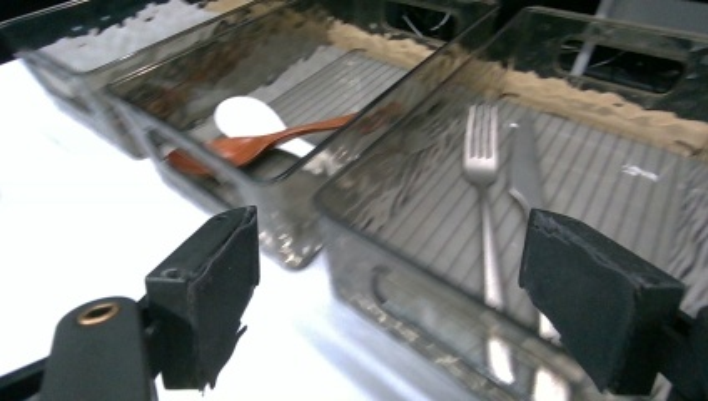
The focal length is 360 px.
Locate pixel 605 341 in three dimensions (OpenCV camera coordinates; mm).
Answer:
(47, 26, 67)

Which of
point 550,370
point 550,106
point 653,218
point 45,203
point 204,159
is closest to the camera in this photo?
point 550,370

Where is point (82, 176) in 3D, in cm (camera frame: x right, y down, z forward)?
(-21.7, -1.9, 28.8)

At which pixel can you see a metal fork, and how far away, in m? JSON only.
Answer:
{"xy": [485, 218], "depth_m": 0.236}

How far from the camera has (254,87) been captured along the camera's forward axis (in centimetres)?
33.6

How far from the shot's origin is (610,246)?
0.239 ft

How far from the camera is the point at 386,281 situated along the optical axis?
0.494ft

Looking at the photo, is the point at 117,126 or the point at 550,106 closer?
the point at 117,126

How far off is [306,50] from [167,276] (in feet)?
1.113

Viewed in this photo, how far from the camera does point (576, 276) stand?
75mm

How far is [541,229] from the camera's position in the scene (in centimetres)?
8.7

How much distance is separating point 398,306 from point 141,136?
199mm

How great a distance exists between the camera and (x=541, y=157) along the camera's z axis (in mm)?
276

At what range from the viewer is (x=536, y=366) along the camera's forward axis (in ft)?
0.389

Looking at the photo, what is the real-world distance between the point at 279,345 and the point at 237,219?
0.417ft

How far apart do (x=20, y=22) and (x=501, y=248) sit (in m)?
0.429

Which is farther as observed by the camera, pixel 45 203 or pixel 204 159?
pixel 45 203

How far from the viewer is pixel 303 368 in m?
0.181
